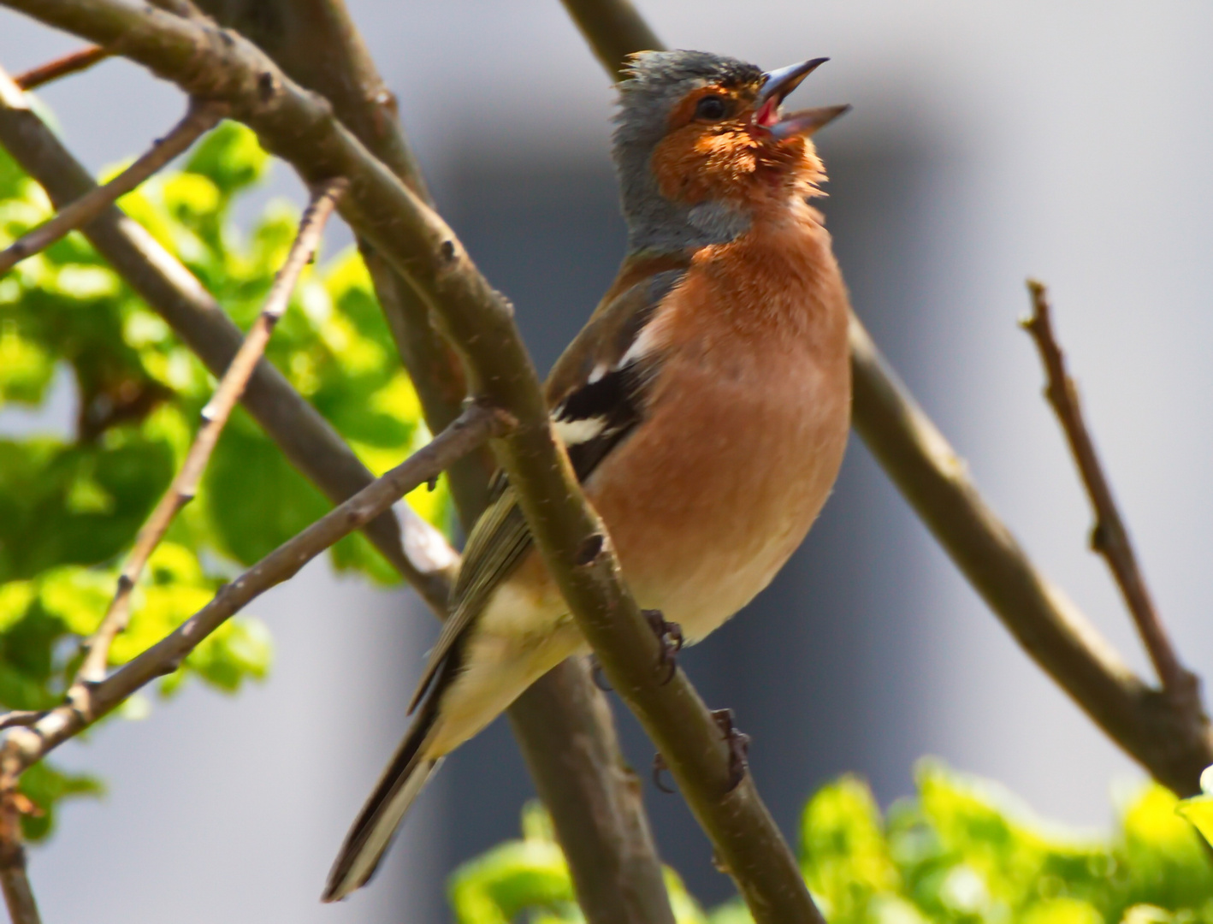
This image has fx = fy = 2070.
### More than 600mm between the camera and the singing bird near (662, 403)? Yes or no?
No

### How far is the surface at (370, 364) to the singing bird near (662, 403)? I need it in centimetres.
Best guess: 5.5cm.

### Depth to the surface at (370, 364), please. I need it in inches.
The depth is 13.0in.

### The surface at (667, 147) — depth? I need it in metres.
Roughly 0.347m.

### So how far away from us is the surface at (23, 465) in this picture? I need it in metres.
Roughly 0.306m.

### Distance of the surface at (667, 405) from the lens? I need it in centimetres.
The camera is 30.1cm from the surface at (667, 405).

